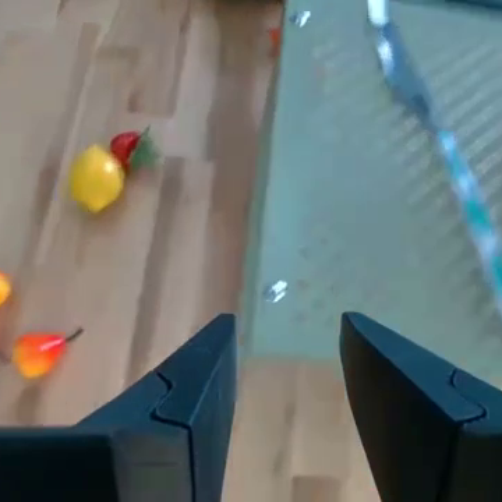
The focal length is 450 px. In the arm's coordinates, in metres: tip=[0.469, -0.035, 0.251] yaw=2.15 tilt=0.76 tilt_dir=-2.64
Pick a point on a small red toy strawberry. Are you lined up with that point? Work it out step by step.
Small red toy strawberry: pixel (134, 148)
Where the gripper would land, going straight down: (242, 405)
Gap right in the image ≈ -0.094 m
Gap up in the image ≈ 0.196 m
Image right, in the arm's axes = (cos(yaw), sin(yaw)) = (cos(2.15), sin(2.15)) = (-0.547, 0.837)
Image up, in the arm's axes = (-sin(yaw), cos(yaw)) = (-0.837, -0.547)
Move = gap right × image right + gap up × image up = -0.094 × (-0.547, 0.837) + 0.196 × (-0.837, -0.547) = (-0.113, -0.186) m
Target = tip + move = (0.469, -0.035) + (-0.113, -0.186) = (0.356, -0.221) m
Distance to move = √((-0.113)² + (-0.186)²) = 0.218 m
Lined up (within 0.02 m)? 0.218 ≥ 0.02, so no
